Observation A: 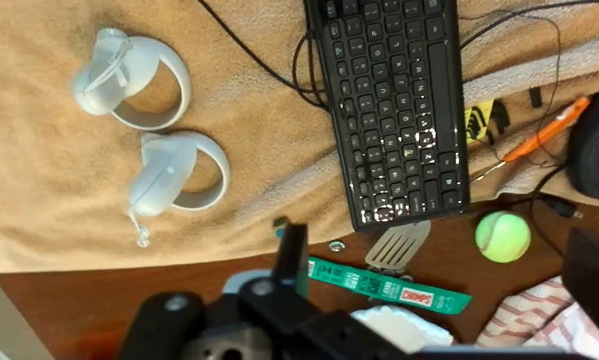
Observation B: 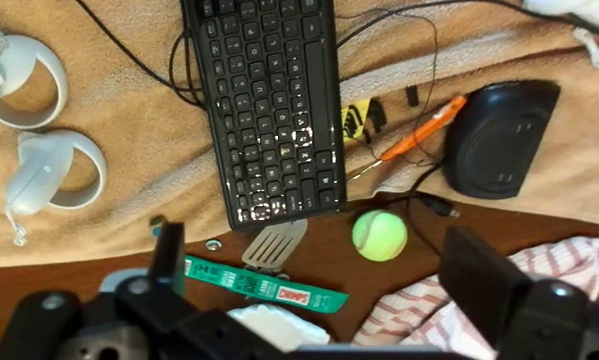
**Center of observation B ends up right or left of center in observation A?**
Right.

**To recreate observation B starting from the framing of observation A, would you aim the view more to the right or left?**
Right.

